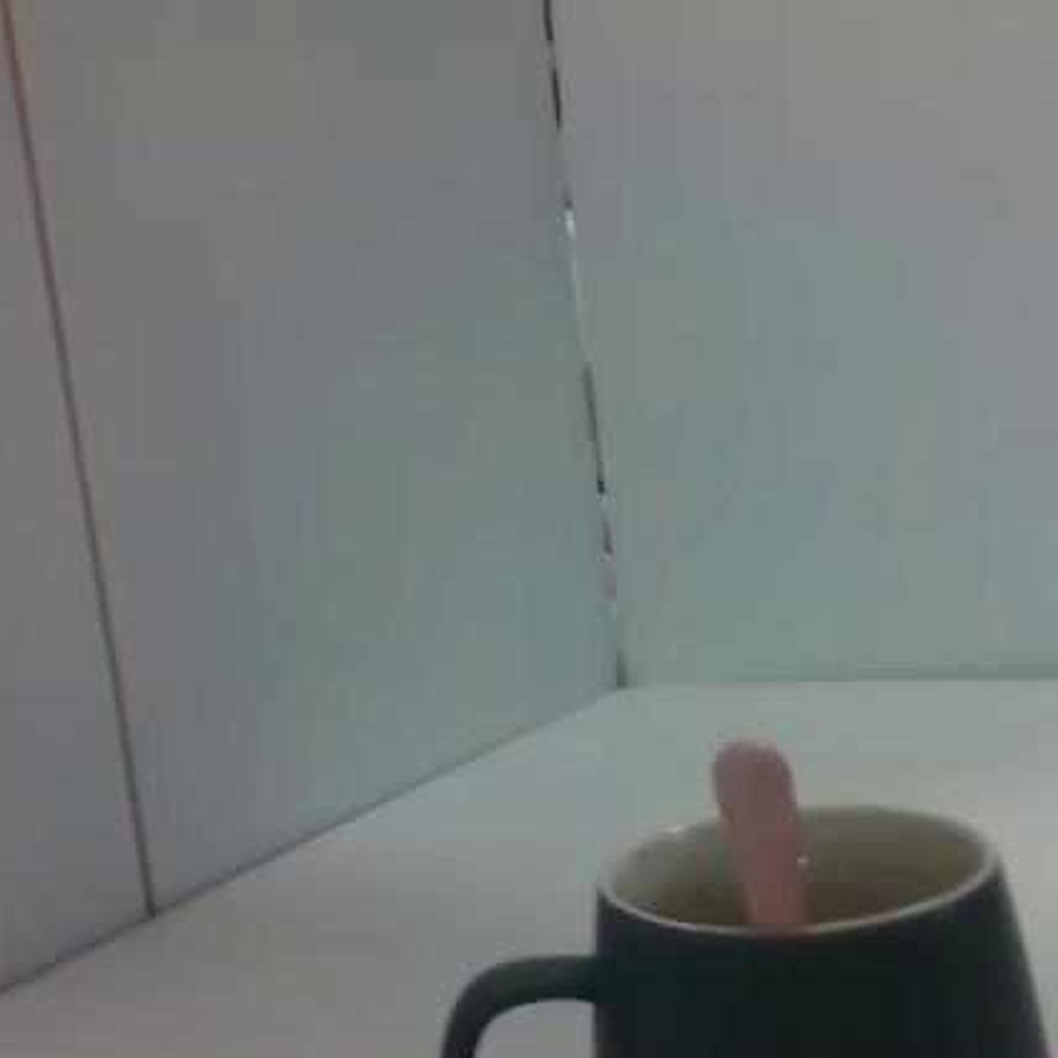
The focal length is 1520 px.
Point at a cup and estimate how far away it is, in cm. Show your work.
Location: (821, 1056)
Endpoints: (457, 1005), (1036, 1005)
Span in pixels = 1036 - 457 = 579 px
Actual span ≈ 11.2 cm
Distance = focal length · actual span / span in pixels = 1520 · 11.2 / 579 = 29.4 cm
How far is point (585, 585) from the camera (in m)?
0.880
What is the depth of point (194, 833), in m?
0.623
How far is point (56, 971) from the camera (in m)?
0.565
